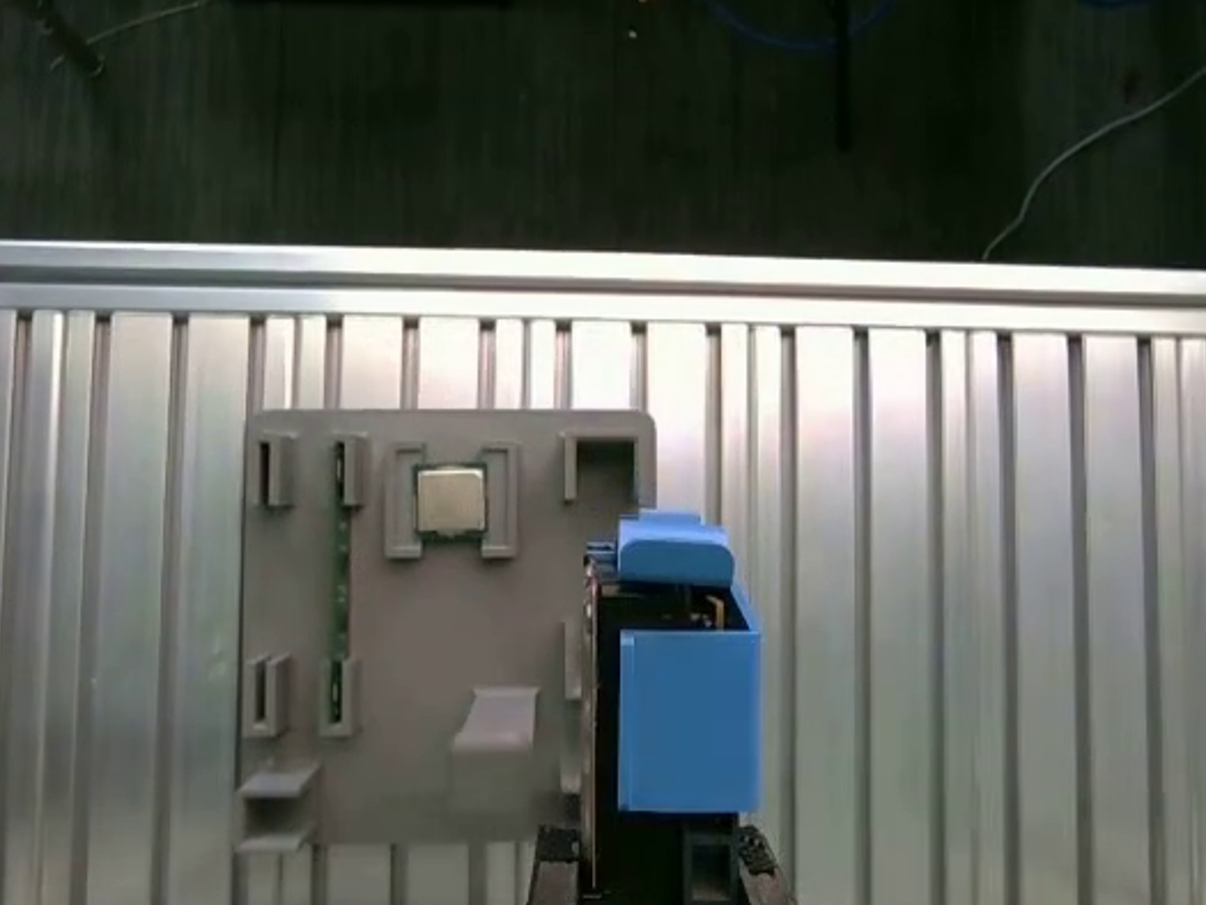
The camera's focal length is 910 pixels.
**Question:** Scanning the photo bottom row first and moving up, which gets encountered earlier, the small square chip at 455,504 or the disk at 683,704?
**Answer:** the disk

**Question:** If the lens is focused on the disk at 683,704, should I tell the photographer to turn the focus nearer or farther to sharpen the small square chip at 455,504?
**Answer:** farther

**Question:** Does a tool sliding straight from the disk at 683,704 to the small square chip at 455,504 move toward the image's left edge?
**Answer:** yes

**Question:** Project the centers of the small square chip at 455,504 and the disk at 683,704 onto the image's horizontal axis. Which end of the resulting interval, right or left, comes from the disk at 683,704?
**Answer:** right

